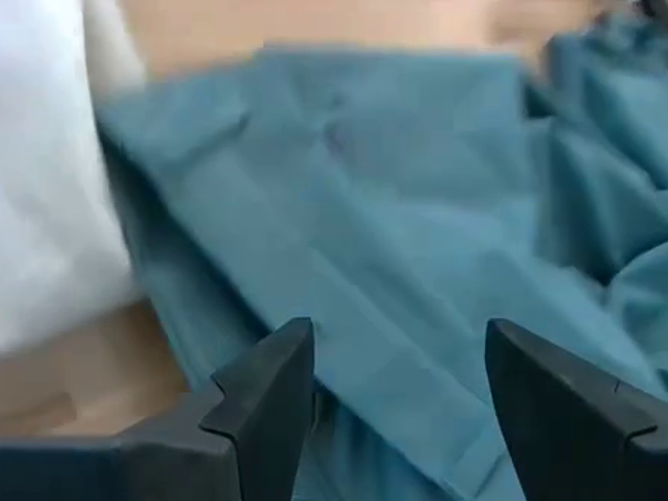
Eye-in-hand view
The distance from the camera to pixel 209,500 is 4.9 cm.
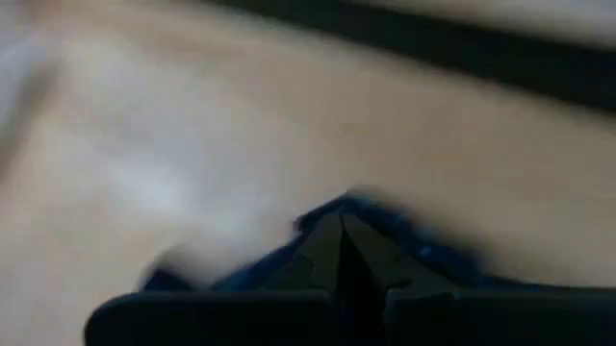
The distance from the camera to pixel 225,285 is 14.7 cm.
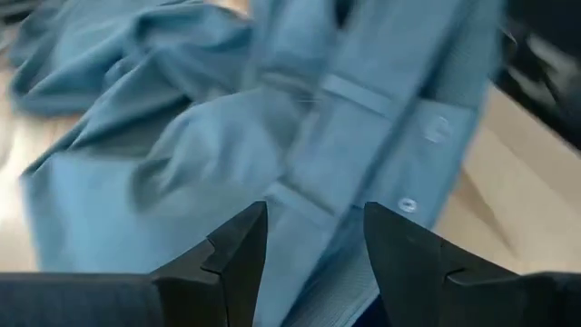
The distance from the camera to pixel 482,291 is 5.0 cm.
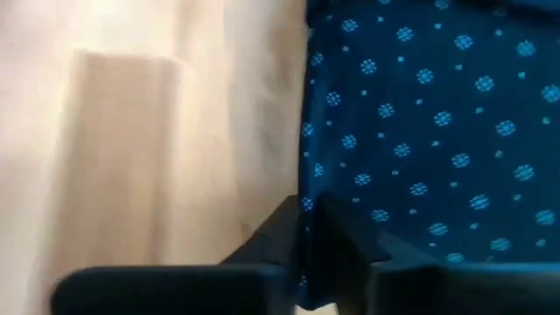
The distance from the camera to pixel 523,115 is 11.1 cm.
